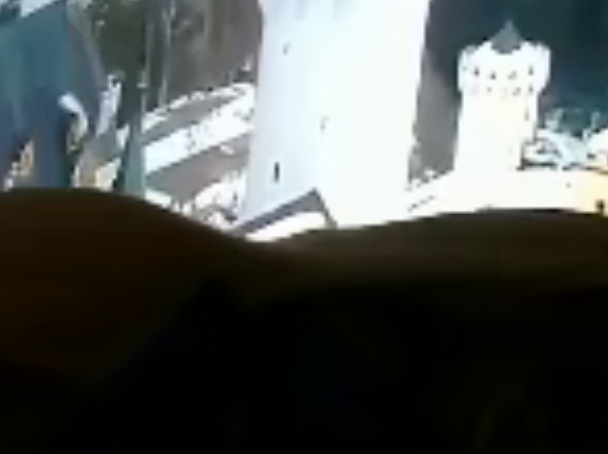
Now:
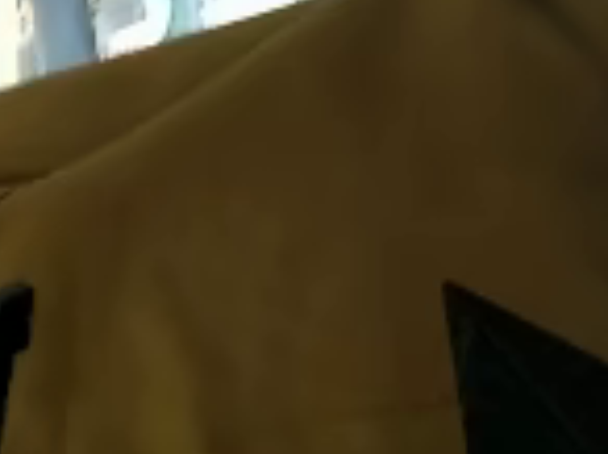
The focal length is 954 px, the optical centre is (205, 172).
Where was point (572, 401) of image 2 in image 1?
on the gripper
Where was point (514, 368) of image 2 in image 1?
on the gripper
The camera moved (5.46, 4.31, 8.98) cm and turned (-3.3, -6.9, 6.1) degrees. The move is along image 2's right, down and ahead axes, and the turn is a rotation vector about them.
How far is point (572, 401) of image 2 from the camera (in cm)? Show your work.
Match in image 1: it moves with the camera, so can't triangulate
Depth by eye ≈ 12.0 cm
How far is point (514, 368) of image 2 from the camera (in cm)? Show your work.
Match in image 1: it moves with the camera, so can't triangulate
Depth by eye ≈ 13.3 cm
